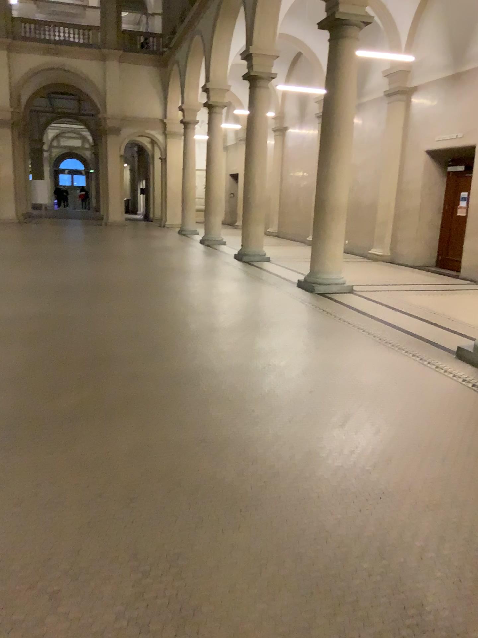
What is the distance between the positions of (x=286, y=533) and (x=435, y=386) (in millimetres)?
2547

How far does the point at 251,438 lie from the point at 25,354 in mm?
2487

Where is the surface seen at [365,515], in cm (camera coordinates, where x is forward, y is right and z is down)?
(259, 63, 100)

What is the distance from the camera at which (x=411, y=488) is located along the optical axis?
2859 millimetres

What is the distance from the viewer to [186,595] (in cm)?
202

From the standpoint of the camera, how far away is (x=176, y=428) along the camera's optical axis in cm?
348

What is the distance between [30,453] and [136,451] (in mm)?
608

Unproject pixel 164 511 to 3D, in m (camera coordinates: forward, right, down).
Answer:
(2.56, -0.36, 0.96)

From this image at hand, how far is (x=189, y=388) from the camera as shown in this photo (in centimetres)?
420

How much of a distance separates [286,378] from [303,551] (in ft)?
7.42

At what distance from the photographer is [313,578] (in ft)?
7.04

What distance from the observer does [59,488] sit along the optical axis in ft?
8.90

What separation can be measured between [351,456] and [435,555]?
0.91 meters

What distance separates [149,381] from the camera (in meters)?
4.31

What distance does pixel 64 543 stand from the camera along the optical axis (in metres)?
2.29

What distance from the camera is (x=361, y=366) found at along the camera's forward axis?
491 centimetres

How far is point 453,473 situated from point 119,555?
1917mm

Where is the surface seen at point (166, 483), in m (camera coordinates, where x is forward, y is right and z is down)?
(2.81, -0.38, 0.91)
